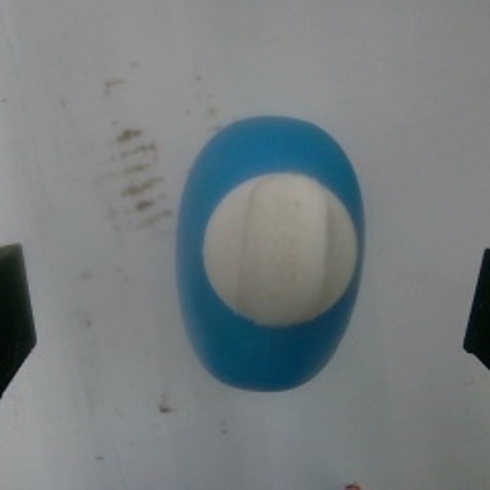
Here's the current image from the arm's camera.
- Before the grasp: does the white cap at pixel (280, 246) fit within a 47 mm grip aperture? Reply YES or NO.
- YES
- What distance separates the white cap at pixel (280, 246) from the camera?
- 3.4 in.
